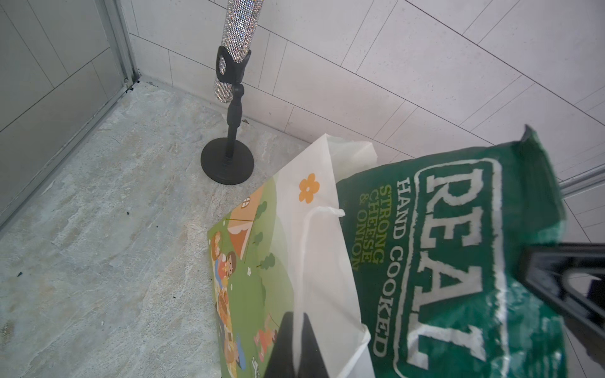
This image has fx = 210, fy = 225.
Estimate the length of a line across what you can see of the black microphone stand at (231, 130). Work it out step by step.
Real size ≈ 22.0 cm
Edge pixels: (223, 184), (243, 59)
Size in pixels = √((243 − 223)² + (184 − 59)²) = 127 px
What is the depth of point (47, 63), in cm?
32.9
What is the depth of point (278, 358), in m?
0.065
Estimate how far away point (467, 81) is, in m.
0.447
